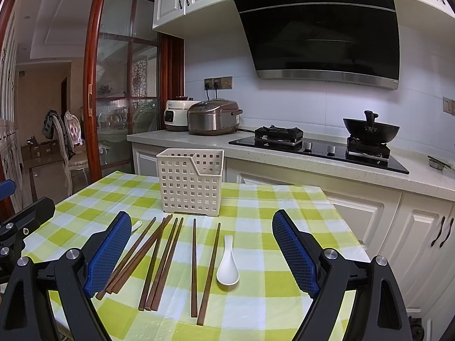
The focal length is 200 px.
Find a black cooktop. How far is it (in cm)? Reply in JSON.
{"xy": [339, 155], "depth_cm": 64.2}
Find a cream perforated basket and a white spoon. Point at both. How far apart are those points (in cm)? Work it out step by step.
Cream perforated basket: pixel (191, 174), depth ≈ 43.5 cm
White spoon: pixel (228, 276), depth ≈ 26.2 cm
Gap in the image plane ≈ 16.0 cm
Depth gap = 43.5 - 26.2 = 17.3 cm
Total distance = √(gap in the image plane² + depth gap²) = √(16.0² + 17.3²) = 23.6 cm
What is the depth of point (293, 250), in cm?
8.4
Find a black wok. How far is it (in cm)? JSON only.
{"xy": [364, 132], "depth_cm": 59.7}
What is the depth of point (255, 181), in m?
0.77
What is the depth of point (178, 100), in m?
1.32
